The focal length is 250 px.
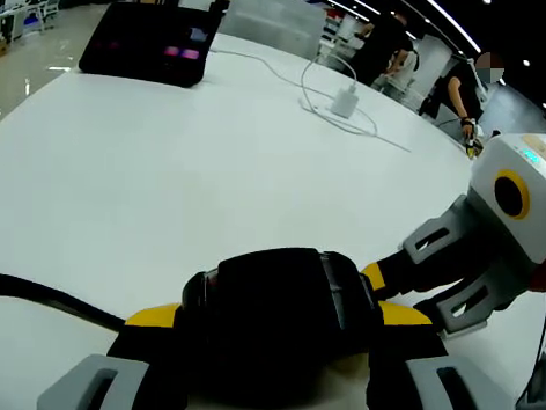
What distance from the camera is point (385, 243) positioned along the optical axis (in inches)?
9.84

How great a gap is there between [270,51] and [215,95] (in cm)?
59.2

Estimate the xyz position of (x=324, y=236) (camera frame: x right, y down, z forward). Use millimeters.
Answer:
(48, 30, 227)

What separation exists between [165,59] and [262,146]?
0.228 m

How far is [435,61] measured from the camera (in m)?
4.232

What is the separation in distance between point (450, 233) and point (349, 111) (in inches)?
16.27

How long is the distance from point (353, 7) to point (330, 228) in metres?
6.499

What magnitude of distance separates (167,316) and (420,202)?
40.1 cm

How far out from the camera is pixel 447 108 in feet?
3.857

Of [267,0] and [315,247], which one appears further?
[267,0]

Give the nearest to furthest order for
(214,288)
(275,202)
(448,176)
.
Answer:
(214,288) < (275,202) < (448,176)

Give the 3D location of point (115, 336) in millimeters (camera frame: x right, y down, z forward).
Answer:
(-92, 77, 105)

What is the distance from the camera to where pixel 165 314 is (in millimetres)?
87

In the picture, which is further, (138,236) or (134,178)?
(134,178)

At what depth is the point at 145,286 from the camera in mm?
139

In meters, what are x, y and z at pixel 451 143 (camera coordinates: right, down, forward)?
(0.993, -0.335, 1.067)

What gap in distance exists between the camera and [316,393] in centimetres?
12.2

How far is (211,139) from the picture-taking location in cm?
27.4

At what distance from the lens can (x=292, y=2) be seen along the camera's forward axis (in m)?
0.838

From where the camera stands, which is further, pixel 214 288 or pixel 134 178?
pixel 134 178

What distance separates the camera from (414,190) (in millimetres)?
382

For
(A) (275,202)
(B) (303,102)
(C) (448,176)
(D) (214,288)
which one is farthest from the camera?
(C) (448,176)

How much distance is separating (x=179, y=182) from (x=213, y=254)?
0.258 feet
